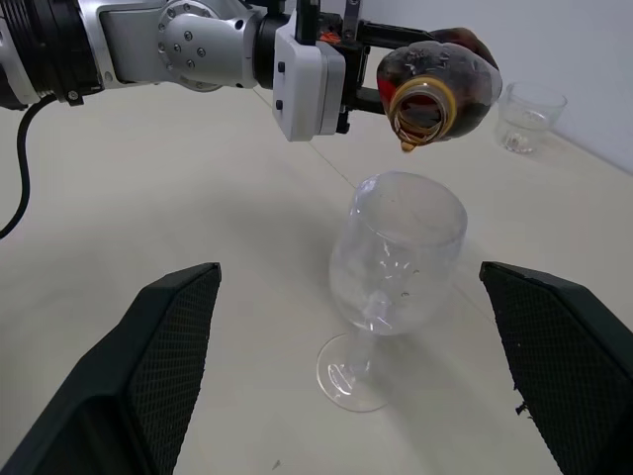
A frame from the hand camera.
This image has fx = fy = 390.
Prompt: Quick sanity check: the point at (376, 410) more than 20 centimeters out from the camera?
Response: Yes.

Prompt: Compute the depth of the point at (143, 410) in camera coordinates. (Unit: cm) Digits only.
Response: 6

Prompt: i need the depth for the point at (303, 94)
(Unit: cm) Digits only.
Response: 21

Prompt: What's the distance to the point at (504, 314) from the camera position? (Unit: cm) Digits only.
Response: 9

